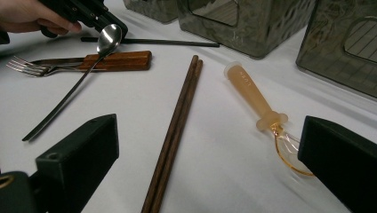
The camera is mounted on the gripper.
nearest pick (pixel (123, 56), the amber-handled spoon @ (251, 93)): The amber-handled spoon @ (251, 93)
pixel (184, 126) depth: 175 millimetres
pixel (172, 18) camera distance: 326 millimetres
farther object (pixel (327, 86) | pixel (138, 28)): Pixel (138, 28)
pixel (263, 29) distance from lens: 201 millimetres
